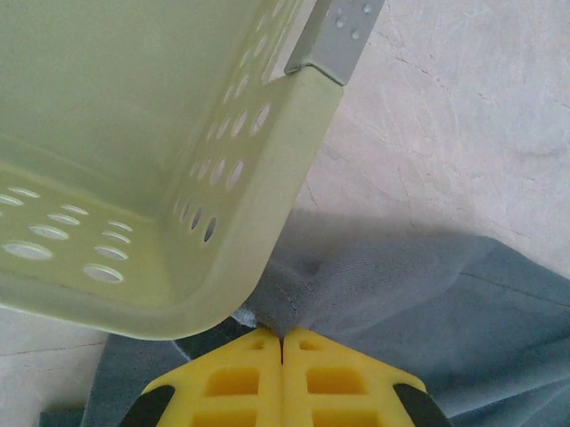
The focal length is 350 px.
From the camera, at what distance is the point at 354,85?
0.170 metres

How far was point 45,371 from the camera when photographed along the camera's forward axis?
14.0cm

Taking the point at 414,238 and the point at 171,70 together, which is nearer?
the point at 171,70

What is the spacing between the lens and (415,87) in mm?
184

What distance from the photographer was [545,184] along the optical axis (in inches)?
9.23

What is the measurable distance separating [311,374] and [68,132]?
0.120 metres

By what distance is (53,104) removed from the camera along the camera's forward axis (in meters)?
0.125

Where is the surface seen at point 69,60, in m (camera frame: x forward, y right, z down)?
(0.124, -0.076, -0.056)

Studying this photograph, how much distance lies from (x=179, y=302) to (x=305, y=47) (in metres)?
0.061

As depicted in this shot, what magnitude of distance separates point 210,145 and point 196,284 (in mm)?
60

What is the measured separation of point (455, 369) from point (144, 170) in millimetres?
224

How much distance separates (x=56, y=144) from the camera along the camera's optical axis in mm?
127

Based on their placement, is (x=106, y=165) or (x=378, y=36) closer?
(x=106, y=165)

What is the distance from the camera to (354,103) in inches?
6.76

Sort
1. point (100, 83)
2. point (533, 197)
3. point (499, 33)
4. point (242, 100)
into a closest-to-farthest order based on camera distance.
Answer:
point (242, 100)
point (100, 83)
point (499, 33)
point (533, 197)

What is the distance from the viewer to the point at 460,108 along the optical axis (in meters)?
0.197

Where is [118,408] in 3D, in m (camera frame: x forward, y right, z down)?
(0.148, -0.069, 0.083)

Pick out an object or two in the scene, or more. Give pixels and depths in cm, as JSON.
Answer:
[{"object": "t-shirt", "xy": [392, 294], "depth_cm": 18.4}]
